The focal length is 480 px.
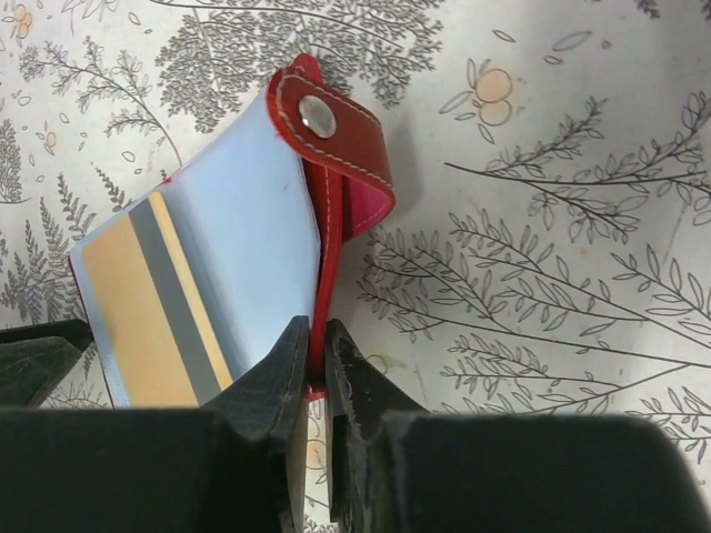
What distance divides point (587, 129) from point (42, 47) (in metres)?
0.251

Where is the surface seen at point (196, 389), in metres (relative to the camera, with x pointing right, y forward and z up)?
(-0.061, 0.179, -0.047)

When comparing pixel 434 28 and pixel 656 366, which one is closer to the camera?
pixel 656 366

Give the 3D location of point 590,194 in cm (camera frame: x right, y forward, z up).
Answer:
(6.3, 13.3, 1.9)

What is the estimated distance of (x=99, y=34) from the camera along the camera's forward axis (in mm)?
212

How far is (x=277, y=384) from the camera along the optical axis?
0.090 meters

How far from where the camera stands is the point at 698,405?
0.410 ft

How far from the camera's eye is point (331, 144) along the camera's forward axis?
112 millimetres

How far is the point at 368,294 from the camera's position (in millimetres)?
161

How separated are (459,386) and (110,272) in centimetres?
14.6

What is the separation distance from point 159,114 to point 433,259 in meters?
0.132

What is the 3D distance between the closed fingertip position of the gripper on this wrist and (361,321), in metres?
0.019

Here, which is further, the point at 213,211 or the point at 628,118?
the point at 213,211

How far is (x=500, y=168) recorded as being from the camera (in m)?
0.143

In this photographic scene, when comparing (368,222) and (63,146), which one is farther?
(63,146)

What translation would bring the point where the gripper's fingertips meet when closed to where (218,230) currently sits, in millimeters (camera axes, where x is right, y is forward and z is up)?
(-38, 21, 33)

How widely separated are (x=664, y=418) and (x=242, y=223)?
0.440ft

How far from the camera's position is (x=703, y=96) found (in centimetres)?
12.3

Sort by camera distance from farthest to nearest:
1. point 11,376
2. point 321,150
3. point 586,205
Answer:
point 11,376 > point 586,205 > point 321,150

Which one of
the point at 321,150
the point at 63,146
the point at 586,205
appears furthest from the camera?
the point at 63,146

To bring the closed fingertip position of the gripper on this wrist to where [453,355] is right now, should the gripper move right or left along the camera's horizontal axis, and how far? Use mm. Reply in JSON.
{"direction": "right", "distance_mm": 42}

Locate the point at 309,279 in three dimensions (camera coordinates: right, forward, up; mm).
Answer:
(-14, 145, -4)

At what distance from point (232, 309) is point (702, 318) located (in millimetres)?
138

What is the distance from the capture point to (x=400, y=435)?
3.3 centimetres

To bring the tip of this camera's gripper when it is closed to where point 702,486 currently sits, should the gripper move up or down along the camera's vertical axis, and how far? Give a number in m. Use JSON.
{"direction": "down", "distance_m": 0.035}

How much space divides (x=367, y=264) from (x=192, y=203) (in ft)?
0.231

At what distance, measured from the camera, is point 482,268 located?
0.146 metres
